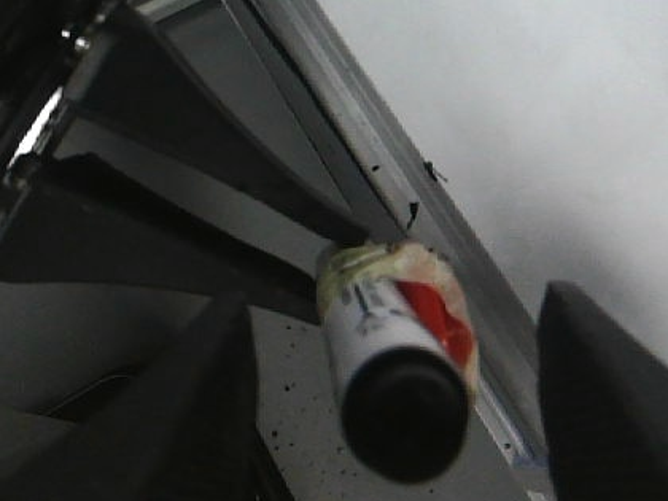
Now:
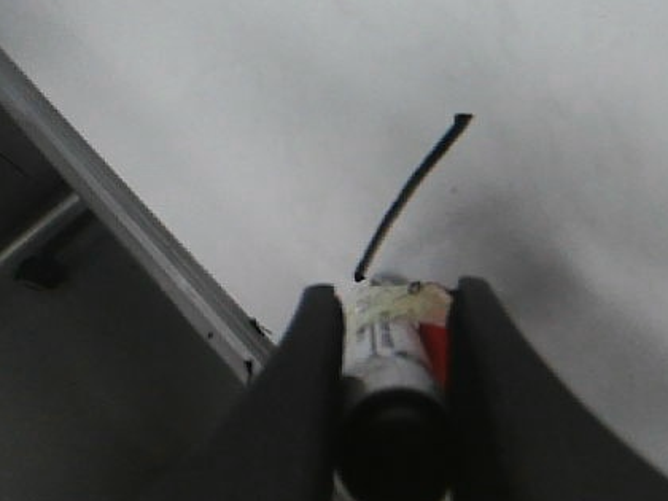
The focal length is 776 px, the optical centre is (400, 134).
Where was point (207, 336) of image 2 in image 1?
[371, 167]
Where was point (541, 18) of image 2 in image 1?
out of view
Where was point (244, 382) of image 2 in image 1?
[403, 222]
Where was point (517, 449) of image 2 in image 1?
on the gripper
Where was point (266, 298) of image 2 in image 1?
[453, 144]
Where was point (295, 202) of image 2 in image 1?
[525, 52]
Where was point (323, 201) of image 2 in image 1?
[562, 57]
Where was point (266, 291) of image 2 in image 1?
[455, 137]
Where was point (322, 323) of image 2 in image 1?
on the gripper
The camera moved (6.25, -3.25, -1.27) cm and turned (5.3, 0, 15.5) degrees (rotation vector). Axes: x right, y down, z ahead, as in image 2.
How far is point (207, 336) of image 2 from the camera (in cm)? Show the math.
Same point in image 1: (371, 167)
Lens distortion: small
Without the rotation = (371, 167) rotated by (-5.3, 0, -15.5) degrees = (390, 245)
Parallax in x = 390 - 207 = 183 px
Pixels from centre = 390 - 400 = -10 px
Depth = (focal length × move right - pixels from centre × move ahead) / parallax = (776 × 6.25 - (-10) × (-1.27)) / 183 = (4850 - 12.7) / 183 = 4837.3 / 183 = 26.4 cm
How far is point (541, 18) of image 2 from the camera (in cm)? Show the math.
Same point in image 1: out of view, so can't triangulate
Estimated depth ≈ 17.7 cm
